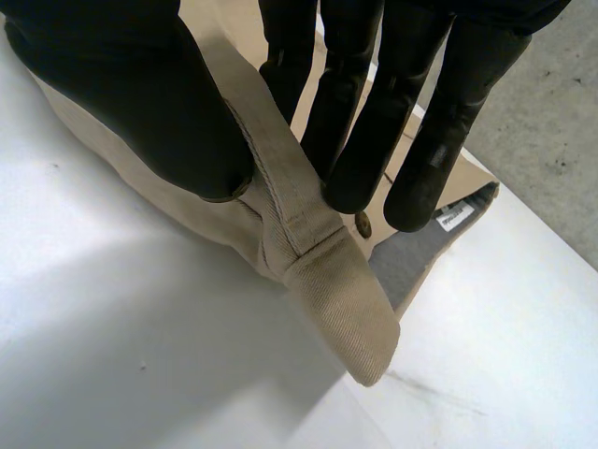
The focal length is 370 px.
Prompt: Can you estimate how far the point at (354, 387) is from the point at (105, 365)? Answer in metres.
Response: 0.12 metres

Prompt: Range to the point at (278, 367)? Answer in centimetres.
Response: 17 centimetres

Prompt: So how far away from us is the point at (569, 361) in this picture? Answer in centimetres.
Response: 31 centimetres

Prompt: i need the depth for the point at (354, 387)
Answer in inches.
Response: 7 inches

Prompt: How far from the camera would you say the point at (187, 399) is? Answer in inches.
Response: 6 inches

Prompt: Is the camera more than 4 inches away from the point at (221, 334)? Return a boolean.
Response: True

